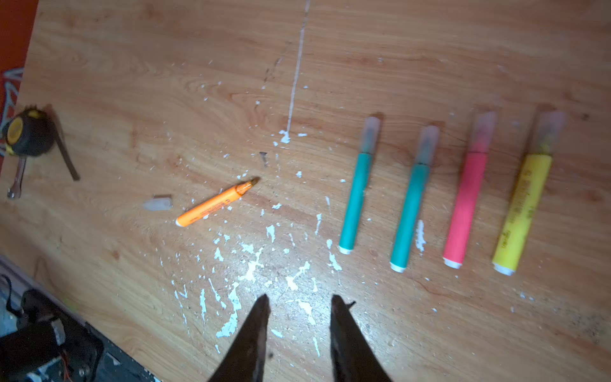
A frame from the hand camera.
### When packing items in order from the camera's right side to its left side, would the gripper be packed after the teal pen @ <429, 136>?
yes

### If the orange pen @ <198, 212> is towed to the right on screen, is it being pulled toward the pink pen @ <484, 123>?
yes

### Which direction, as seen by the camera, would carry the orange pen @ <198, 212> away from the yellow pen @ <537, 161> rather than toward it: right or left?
left

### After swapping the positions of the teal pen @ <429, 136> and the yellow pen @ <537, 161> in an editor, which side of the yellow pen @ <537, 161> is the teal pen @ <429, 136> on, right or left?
right

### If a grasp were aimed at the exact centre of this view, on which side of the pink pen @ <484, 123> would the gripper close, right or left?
left

